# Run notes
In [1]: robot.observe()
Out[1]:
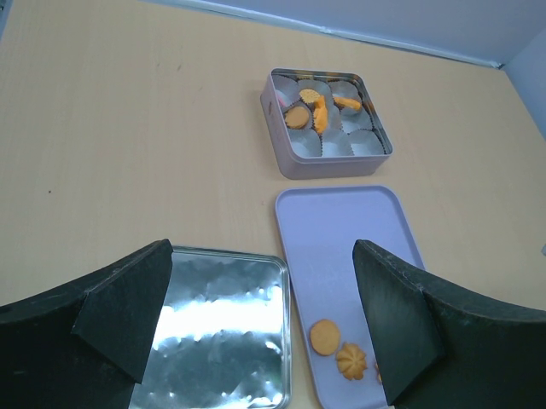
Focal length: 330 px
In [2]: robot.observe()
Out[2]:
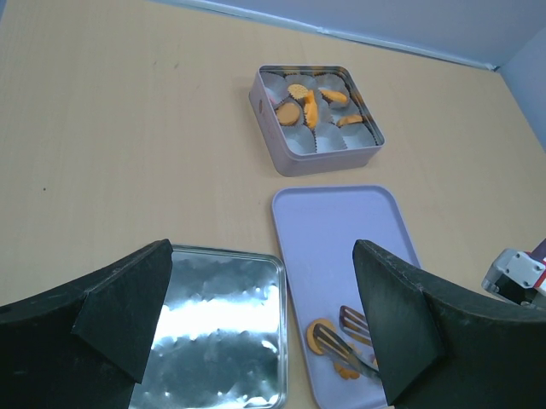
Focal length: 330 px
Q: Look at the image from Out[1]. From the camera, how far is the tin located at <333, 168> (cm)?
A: Approximately 51.7 cm.
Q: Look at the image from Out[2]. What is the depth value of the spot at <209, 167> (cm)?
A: Approximately 48.5 cm.
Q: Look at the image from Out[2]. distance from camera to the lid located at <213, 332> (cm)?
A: Approximately 38.7 cm.
